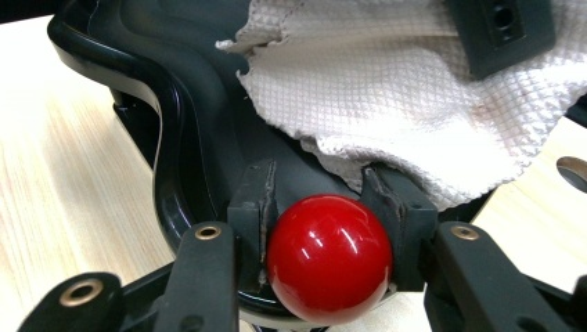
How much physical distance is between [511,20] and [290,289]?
9.8 centimetres

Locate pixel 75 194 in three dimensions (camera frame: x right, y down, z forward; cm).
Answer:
(-17.1, 2.3, 23.5)

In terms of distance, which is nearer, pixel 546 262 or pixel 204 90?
pixel 204 90

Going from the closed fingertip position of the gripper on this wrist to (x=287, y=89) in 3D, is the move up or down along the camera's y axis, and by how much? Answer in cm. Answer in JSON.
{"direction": "up", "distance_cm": 4.2}

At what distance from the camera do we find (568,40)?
9.7 cm

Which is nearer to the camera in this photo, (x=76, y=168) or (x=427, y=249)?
(x=427, y=249)

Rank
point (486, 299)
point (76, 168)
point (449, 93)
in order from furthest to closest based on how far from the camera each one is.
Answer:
point (76, 168) → point (449, 93) → point (486, 299)

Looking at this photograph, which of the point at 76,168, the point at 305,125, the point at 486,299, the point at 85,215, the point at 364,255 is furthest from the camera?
the point at 76,168

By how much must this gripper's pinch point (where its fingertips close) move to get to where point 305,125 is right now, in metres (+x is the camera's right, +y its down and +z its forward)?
(-0.003, -0.025, 0.026)

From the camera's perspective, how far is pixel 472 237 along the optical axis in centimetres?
6.6

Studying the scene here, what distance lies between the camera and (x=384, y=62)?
0.117 metres

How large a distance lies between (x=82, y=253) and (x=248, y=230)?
0.196 meters

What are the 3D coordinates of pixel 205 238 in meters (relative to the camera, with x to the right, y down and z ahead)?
(-0.019, 0.016, 0.067)

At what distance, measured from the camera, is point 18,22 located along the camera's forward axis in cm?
37.1

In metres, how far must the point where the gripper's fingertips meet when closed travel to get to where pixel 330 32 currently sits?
0.059

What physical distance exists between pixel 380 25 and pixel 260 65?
2.34 inches

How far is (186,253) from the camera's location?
6.1 cm

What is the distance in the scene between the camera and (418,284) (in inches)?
3.04

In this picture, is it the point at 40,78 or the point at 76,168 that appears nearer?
the point at 76,168

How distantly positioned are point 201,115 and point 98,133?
0.173 m

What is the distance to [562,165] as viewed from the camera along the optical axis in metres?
0.315

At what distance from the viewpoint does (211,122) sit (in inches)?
6.28

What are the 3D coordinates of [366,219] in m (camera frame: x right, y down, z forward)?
(0.019, 0.014, 0.077)

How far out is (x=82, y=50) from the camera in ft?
0.566

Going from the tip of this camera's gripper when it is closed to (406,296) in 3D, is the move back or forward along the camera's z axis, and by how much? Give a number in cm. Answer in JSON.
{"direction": "forward", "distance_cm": 9.8}

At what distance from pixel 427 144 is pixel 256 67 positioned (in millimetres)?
85
